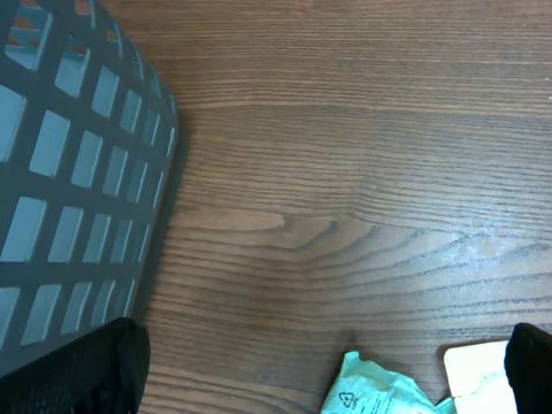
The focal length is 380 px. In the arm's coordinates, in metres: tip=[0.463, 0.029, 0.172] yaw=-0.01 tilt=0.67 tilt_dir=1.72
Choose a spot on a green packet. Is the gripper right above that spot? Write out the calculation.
Green packet: pixel (373, 390)
Where the gripper would land: (351, 304)
Gap right in the image: about 0.015 m
Gap up in the image: about -0.051 m
Image right, in the arm's axes = (cos(yaw), sin(yaw)) = (cos(-0.01), sin(-0.01)) = (1.000, -0.010)
Image up, in the arm's axes = (-sin(yaw), cos(yaw)) = (0.010, 1.000)
Move = gap right * image right + gap up * image up = 0.015 * (1.000, -0.010) + (-0.051) * (0.010, 1.000) = (0.014, -0.051) m
Target = tip + move = (0.463, 0.029) + (0.014, -0.051) = (0.477, -0.022) m
Length of the move = sqrt(0.014^2 + (-0.051)^2) = 0.053 m
Lined up (within 0.02 m)? 0.053 >= 0.02, so no
